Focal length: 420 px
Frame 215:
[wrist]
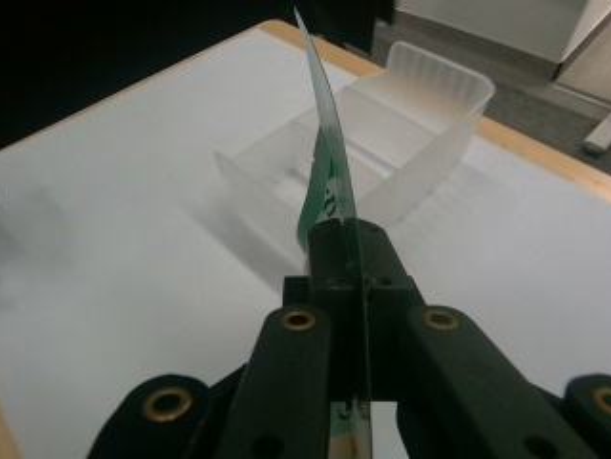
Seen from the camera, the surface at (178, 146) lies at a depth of 18.8 in.
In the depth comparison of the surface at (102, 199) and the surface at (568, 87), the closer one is the surface at (102, 199).
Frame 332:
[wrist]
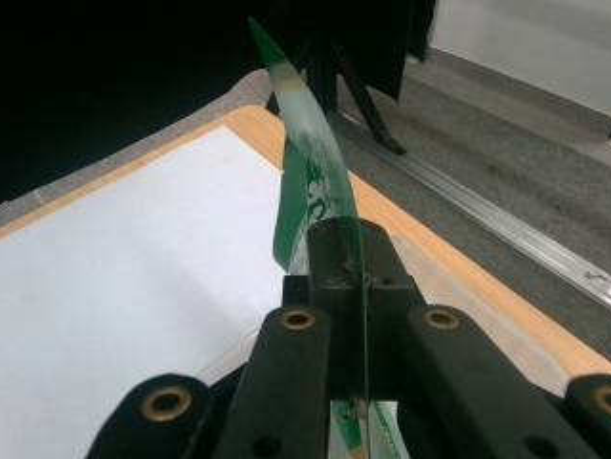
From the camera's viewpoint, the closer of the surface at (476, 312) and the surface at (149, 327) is the surface at (476, 312).
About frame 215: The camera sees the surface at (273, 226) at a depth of 14.1 in.
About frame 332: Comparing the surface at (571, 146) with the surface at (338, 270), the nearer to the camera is the surface at (338, 270).
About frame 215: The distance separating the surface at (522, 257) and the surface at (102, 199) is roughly 16.3 in.
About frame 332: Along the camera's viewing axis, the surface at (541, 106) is 57.2 in out.
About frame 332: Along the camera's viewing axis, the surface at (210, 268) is 13.8 in out.
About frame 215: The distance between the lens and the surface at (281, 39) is 24.1 in.
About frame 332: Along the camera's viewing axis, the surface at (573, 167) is 50.6 in out.
